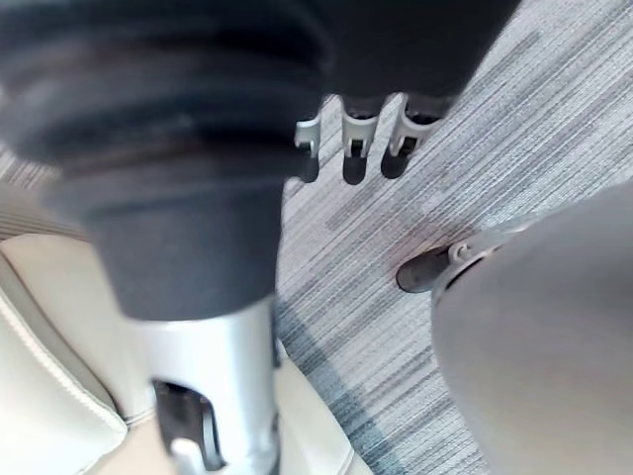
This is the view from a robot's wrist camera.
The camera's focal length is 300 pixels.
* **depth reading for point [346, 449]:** 45.8 cm
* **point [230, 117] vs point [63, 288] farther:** point [63, 288]
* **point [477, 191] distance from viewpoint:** 52.4 cm
